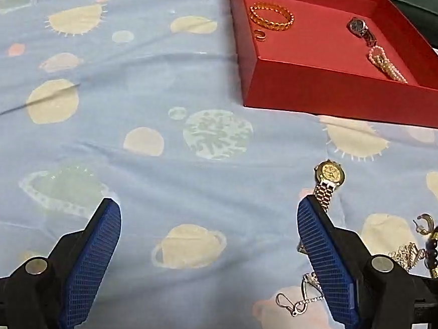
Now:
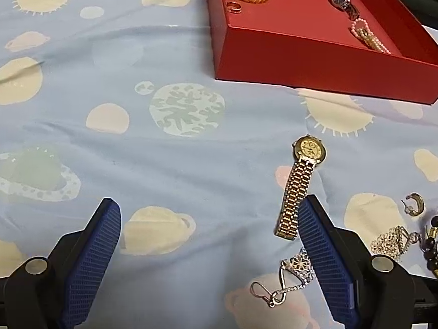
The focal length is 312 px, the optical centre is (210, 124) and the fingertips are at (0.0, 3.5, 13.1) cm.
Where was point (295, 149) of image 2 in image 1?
[317, 173]
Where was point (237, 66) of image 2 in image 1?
[264, 93]
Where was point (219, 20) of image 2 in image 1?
[247, 49]
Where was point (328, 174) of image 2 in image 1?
[347, 196]
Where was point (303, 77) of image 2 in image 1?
[325, 104]
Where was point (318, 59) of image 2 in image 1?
[339, 88]
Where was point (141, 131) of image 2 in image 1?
[176, 154]
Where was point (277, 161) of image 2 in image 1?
[300, 184]
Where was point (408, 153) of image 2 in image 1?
[420, 176]
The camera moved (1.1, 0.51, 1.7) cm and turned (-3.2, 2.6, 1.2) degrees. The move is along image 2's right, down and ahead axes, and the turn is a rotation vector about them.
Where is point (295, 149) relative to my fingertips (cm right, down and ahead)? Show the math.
Same point in image 1: (317, 173)
Lens distortion: small
With the camera's turn undone = (317, 173) rotated by (3.2, -2.6, -1.2) degrees = (302, 153)
Parallax in x = 302 − 295 = 7 px, too small to triangulate
Estimated depth ≈ 20.6 cm
Right of the camera ≈ 5.8 cm
Down from the camera ≈ 1.7 cm
From the fingertips = (right, down, depth) − fingertips = (5.8, 1.7, 20.6) − (0.0, 3.5, 13.1) = (5.8, -1.8, 7.5) cm
Would the fingertips close on that exact spot? no
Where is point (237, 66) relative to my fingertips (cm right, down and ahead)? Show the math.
Same point in image 1: (264, 93)
Lens distortion: small
With the camera's turn undone = (264, 93) rotated by (3.2, -2.6, -1.2) degrees = (249, 75)
Parallax in x = 249 − 237 = 12 px
Pixels from centre = 249 − 210 = 39 px
Depth = (focal length × move right − pixels from centre × move ahead) ÷ parallax = (312 × 1.1 − 39 × 1.7) ÷ 12 = (343.2 − 66.3) ÷ 12 = 276.9 ÷ 12 = 23.1 cm
Right of the camera = (x − centre x) × depth ÷ focal length = (237 − 210) × 23.1 ÷ 312 = 2.0 cm
Down from the camera = (y − centre y) × depth ÷ focal length = (66 − 124) × 23.1 ÷ 312 = -4.3 cm
From the fingertips = (right, down, depth) − fingertips = (2.0, -4.3, 23.1) − (0.0, 3.5, 13.1) = (2.0, -7.8, 10.0) cm
Would the fingertips close on that exact spot? no
